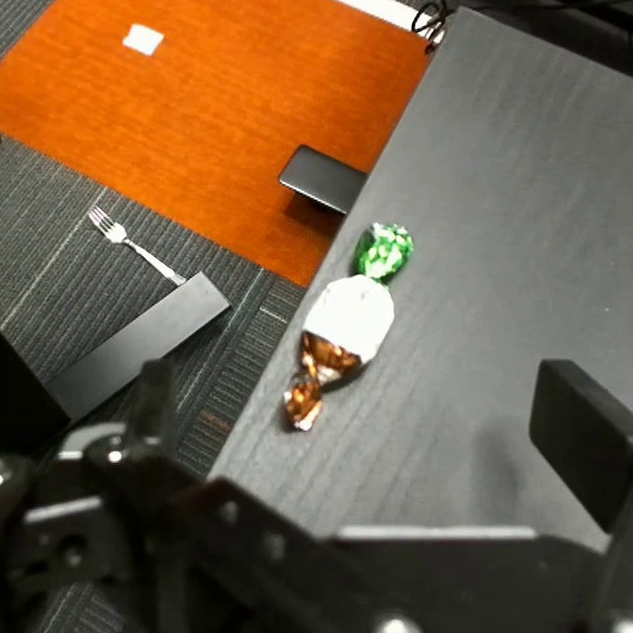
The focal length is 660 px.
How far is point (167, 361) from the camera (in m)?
0.96
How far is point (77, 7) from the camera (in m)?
1.21
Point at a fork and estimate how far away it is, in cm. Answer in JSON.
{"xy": [110, 228], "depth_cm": 105.0}
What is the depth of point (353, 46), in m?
1.21
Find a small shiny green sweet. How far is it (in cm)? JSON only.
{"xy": [385, 249], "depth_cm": 19.3}
